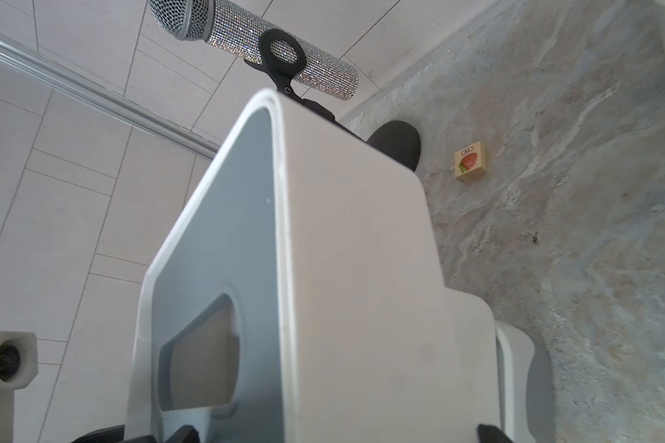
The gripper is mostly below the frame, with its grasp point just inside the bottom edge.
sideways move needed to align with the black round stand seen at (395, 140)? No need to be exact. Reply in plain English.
78 millimetres right to line up with the black round stand seen at (395, 140).
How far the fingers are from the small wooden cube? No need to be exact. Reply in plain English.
It measures 321 millimetres.
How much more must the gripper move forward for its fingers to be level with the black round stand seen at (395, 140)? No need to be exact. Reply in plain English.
400 millimetres ahead.
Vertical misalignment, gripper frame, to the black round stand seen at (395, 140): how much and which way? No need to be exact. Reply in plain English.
33 millimetres up in the tool frame.
